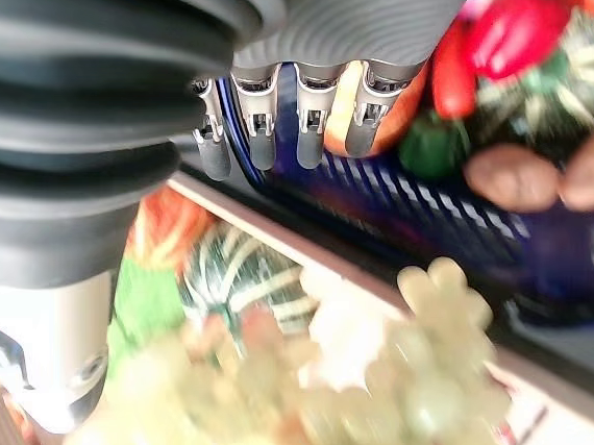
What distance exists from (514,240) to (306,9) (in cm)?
40.5

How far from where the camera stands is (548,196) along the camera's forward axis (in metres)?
0.374

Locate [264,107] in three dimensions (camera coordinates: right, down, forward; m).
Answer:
(-0.015, -0.051, 0.150)

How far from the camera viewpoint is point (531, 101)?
363 millimetres

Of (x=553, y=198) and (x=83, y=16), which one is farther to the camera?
(x=553, y=198)

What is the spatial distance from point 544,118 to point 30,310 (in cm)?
45.3

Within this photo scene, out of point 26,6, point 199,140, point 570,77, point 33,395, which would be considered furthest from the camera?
point 570,77

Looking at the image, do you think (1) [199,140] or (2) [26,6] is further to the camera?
(1) [199,140]

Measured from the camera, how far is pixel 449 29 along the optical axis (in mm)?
348

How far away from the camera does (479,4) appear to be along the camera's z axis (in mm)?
330

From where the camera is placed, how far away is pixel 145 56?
0.048 m

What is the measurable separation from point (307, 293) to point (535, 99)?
1.022 feet

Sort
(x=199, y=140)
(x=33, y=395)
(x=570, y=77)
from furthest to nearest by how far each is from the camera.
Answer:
(x=570, y=77) > (x=199, y=140) > (x=33, y=395)

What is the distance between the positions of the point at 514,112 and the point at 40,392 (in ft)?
1.480

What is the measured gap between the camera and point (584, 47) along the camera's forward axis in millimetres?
319

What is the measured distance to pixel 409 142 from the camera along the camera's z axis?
1.391 feet

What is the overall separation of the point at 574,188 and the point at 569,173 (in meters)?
0.017

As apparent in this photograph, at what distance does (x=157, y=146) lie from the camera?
2.39 inches

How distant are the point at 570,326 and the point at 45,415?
391 millimetres

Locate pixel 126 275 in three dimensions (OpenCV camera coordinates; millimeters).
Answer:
(-254, 79, 477)

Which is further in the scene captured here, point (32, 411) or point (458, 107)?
point (458, 107)

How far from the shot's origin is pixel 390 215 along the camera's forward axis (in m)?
0.439

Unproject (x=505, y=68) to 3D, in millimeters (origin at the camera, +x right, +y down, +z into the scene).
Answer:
(201, -148, 338)
